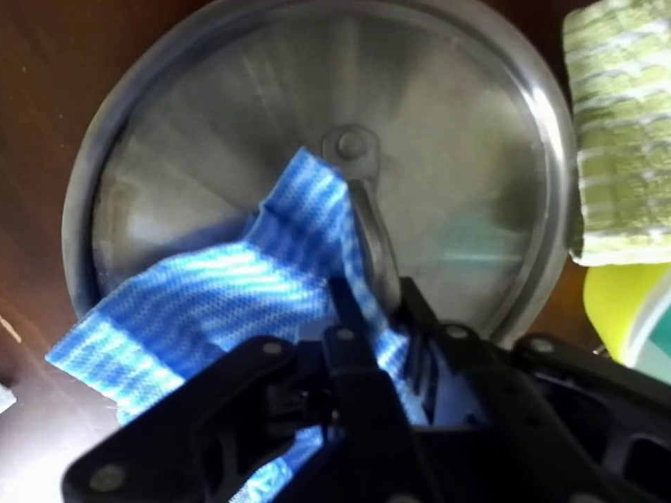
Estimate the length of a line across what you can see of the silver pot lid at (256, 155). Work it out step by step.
Actual size ≈ 19.3 cm
Edge pixels: (83, 143), (573, 178)
Size in the image = √((573 − 83)² + (178 − 143)²) = 491 px
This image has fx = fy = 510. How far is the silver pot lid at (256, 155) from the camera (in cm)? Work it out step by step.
Depth = focal length × actual size / size in the image = 510 × 19.3 / 491 = 20.0 cm
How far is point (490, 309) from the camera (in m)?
0.237
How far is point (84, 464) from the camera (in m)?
0.085
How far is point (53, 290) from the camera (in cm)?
23.0
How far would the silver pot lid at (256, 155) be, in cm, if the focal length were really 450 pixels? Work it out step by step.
Depth = focal length × actual size / size in the image = 450 × 19.3 / 491 = 17.7 cm
